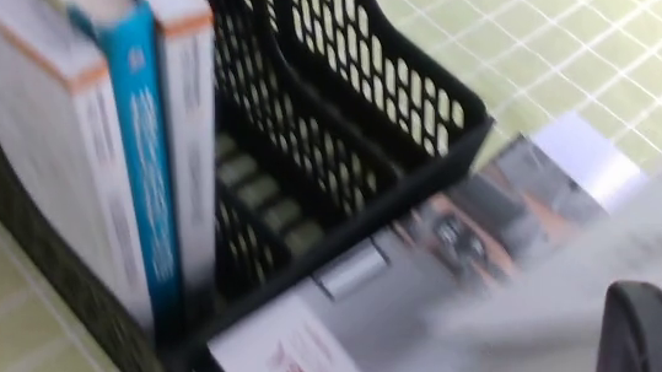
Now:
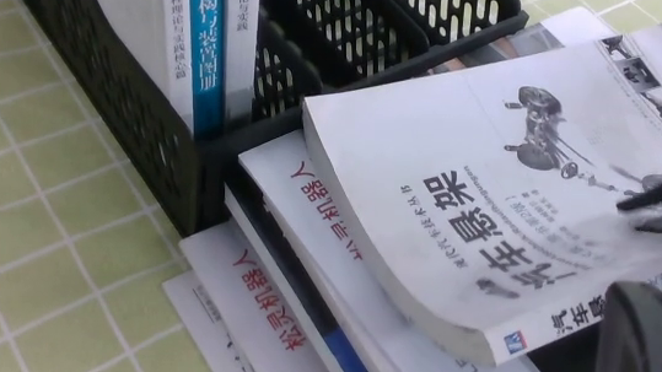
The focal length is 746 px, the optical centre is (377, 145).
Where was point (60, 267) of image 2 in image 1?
out of view
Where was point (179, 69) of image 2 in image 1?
[132, 280]
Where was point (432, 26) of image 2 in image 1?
[393, 121]
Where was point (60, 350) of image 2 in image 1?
out of view
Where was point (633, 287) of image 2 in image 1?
on the gripper
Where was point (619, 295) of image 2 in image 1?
on the gripper
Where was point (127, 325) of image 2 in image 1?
out of view
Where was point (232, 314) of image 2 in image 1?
out of view
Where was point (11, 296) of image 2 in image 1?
out of view
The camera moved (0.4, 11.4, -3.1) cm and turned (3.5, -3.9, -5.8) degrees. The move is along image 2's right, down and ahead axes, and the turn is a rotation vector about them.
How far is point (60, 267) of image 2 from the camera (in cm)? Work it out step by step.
Match in image 1: out of view, so can't triangulate
Depth ≈ 44.2 cm
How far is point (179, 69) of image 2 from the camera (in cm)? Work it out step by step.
Match in image 1: (132, 280)
Lens distortion: small
Without the rotation = (132, 280) rotated by (-3.5, 3.9, 5.8) degrees = (170, 301)
Disparity in y = 301 − 69 = 232 px
Pixels from centre = 301 − 145 = 156 px
Depth = (focal length × move down − pixels from centre × move ahead) ÷ disparity = (746 × 11.4 − 156 × (-3.1)) ÷ 232 = (8504.4 − (-483.6)) ÷ 232 = 8988 ÷ 232 = 38.7 cm
